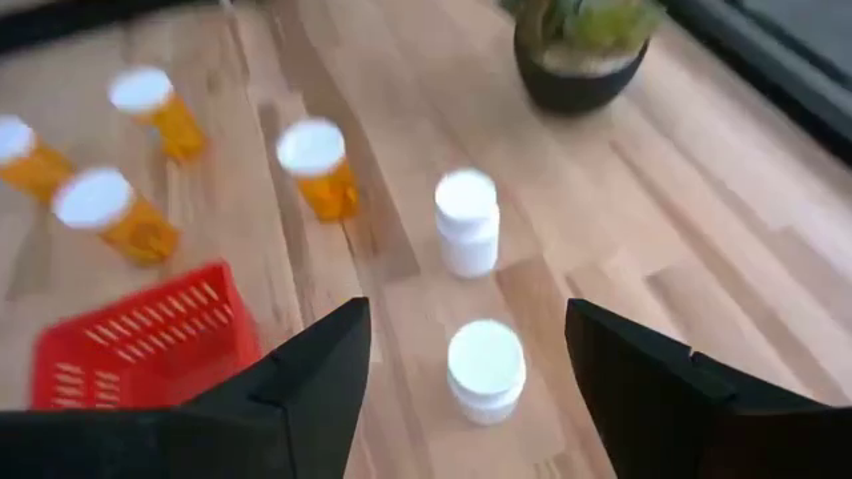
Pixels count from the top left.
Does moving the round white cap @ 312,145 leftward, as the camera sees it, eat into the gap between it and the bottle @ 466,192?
no
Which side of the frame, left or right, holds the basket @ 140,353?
left
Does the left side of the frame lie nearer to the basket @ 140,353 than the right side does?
yes
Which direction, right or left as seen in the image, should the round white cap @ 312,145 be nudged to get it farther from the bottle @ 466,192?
left
